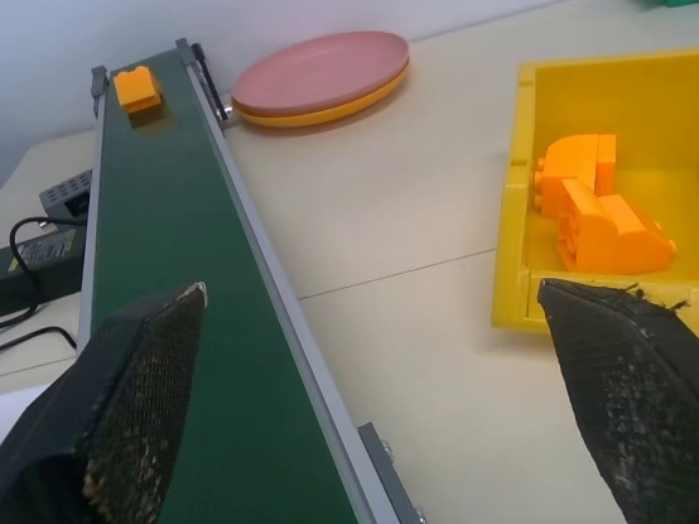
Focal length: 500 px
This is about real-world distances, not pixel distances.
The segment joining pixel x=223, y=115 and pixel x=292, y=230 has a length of 0.234 m.
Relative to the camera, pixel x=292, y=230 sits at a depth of 0.386 m.
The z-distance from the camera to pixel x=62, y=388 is 0.062 m.
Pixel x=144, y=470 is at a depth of 0.069 m.
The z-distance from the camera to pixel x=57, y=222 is 0.431 m.
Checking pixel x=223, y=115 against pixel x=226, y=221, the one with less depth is pixel x=226, y=221.
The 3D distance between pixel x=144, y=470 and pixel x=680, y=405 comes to 0.072 m.
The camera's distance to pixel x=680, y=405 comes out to 0.064 m.
